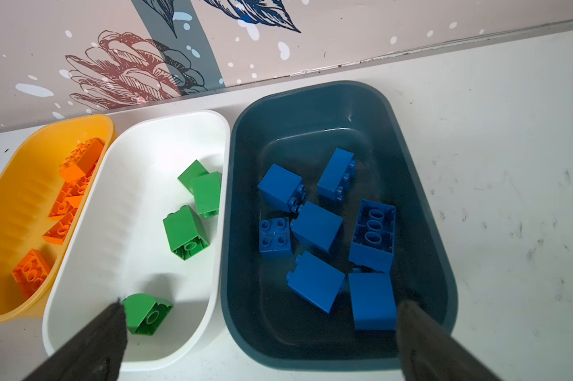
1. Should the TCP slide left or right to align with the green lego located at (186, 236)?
left
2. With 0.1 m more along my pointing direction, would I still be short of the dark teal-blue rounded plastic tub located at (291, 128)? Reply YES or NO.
YES.
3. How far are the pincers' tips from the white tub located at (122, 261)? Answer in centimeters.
28.1
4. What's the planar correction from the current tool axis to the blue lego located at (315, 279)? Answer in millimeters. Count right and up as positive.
47, -98
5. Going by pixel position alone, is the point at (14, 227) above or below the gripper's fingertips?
Above.
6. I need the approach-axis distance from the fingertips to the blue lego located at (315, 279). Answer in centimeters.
9.9
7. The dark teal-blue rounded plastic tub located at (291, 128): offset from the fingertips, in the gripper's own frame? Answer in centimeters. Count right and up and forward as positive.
4.1, -3.3, 26.0
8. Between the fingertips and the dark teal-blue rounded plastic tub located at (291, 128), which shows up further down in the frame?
The fingertips.
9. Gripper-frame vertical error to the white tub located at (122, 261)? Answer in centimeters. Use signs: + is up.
-15.3
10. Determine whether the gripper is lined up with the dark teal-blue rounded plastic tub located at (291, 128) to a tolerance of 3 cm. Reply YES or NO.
NO.
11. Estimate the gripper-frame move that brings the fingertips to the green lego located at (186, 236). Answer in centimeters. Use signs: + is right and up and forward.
-7.4, -10.3, 15.5
